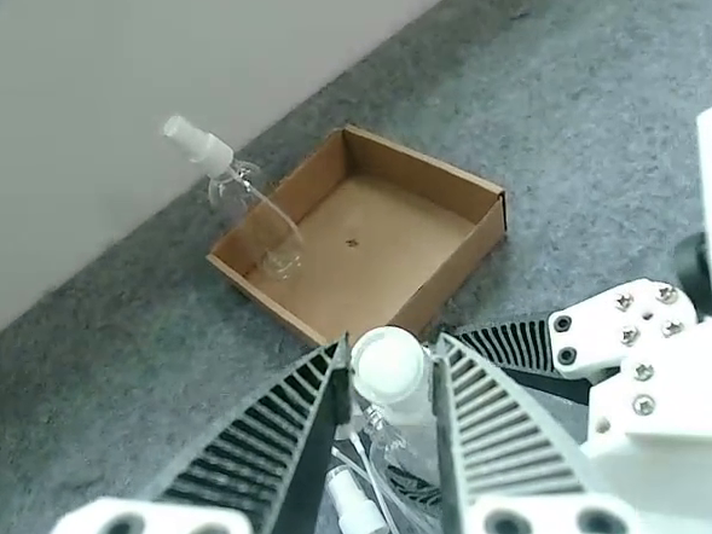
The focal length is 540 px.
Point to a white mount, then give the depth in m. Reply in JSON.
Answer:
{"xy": [661, 398], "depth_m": 0.113}

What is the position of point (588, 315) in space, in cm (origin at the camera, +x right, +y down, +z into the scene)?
(6.4, 1.4, 15.0)

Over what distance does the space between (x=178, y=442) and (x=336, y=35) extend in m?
0.40

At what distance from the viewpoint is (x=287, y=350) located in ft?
1.25

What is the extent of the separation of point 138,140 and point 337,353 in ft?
1.33

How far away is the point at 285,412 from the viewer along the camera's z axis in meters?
0.11

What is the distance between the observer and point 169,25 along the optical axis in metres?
0.44

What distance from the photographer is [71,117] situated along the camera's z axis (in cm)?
43.1

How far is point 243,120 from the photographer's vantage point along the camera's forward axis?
52.4 centimetres

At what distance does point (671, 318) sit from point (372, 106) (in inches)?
16.36

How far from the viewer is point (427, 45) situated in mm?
542

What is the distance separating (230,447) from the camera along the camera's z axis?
0.318 feet

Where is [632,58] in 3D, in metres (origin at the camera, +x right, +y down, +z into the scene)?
(0.229, -0.173, 0.451)

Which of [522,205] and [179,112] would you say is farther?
[179,112]

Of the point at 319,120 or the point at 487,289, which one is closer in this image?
the point at 487,289

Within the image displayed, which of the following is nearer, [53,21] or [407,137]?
[53,21]

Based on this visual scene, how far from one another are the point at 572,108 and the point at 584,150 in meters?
0.05

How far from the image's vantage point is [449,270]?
1.132 ft
